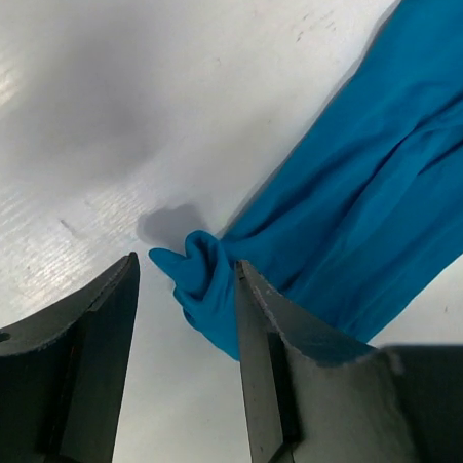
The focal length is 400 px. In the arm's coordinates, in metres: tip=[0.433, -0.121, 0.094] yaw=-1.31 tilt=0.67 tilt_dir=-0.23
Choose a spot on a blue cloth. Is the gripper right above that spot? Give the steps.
Blue cloth: at (414, 162)
Going straight down, the gripper lands at: (141, 209)
Offset right in the image ≈ 0.182 m
Offset up in the image ≈ 0.020 m
Image right, in the arm's axes = (cos(yaw), sin(yaw)) = (cos(-1.31), sin(-1.31)) = (0.258, -0.966)
Image up, in the arm's axes = (-sin(yaw), cos(yaw)) = (0.966, 0.258)
Move = offset right × image right + offset up × image up = 0.182 × (0.258, -0.966) + 0.020 × (0.966, 0.258) = (0.066, -0.171) m
Goal = tip + move = (0.433, -0.121) + (0.066, -0.171) = (0.499, -0.292) m
Distance to move = √(0.066² + (-0.171)²) = 0.183 m
Lined up (within 0.02 m)? 0.183 ≥ 0.02, so no
